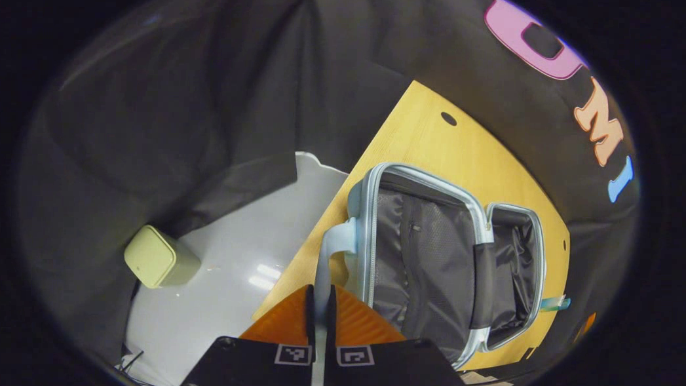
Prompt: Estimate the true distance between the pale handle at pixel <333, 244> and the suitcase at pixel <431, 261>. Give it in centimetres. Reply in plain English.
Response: It comes to 16.1 centimeters.

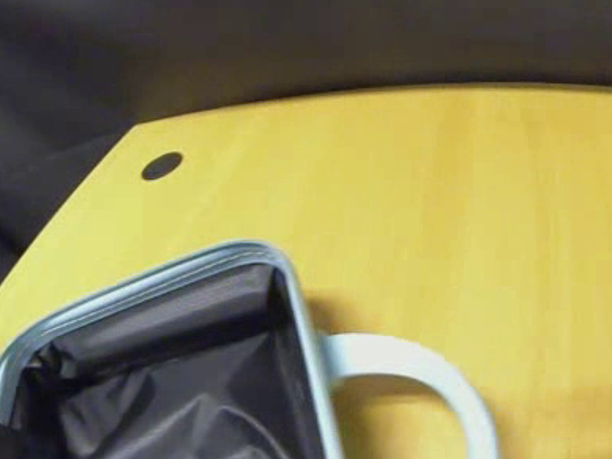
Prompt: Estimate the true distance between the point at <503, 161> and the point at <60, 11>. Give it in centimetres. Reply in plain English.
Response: It comes to 55.1 centimeters.

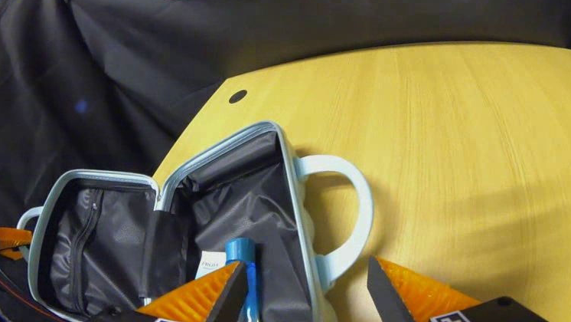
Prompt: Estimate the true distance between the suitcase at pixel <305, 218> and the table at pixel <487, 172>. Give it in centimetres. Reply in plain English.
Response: It comes to 24.2 centimeters.

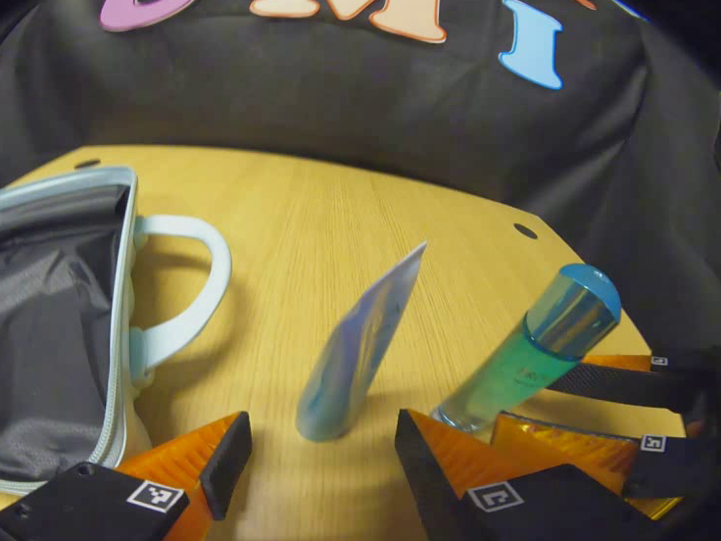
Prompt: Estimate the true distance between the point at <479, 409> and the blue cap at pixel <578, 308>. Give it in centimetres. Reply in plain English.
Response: It comes to 8.5 centimeters.

